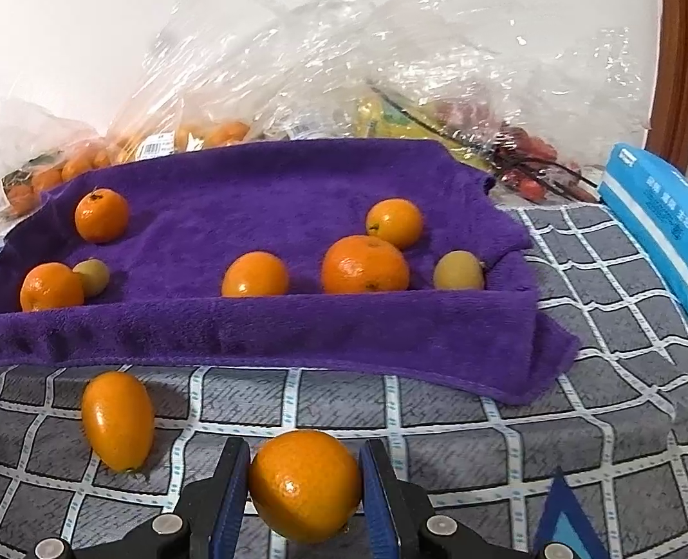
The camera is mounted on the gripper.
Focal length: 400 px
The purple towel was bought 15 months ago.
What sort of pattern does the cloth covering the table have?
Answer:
Grey with a white checked grid
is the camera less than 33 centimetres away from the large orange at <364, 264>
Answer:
Yep
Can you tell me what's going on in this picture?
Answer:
A gripper holds a round orange fruit above a checked cloth, with more orange and greenish fruits resting on a purple towel and clear plastic bags of fruit behind it.
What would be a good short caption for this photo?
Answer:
A gripper picks up fruit beside a purple towel.
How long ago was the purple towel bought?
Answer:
The purple towel was bought 15 months ago.
